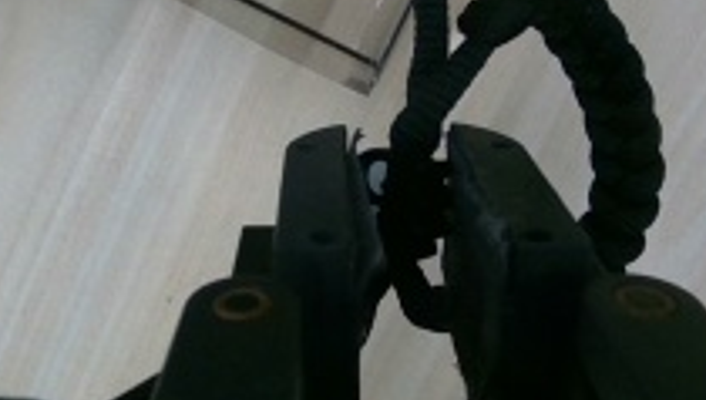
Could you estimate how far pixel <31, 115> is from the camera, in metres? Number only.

0.202

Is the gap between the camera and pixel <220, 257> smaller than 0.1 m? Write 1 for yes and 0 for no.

0

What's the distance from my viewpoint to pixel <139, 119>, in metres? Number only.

0.202

